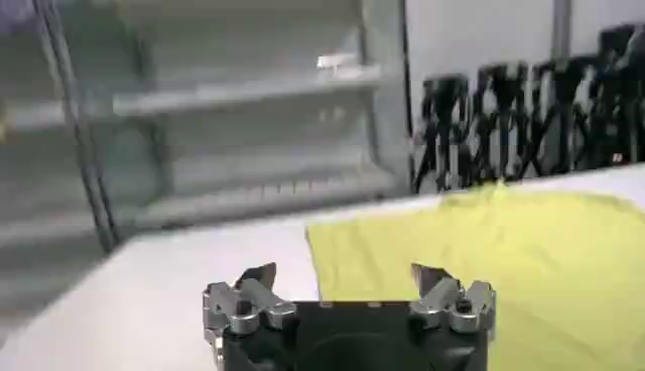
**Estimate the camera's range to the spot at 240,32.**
approximately 121.4 cm

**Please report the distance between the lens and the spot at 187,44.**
approximately 120.4 cm

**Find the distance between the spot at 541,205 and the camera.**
approximately 50.6 cm

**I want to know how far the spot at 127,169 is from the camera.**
approximately 107.6 cm

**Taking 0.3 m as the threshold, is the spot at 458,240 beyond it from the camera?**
yes

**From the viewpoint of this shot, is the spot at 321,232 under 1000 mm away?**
yes

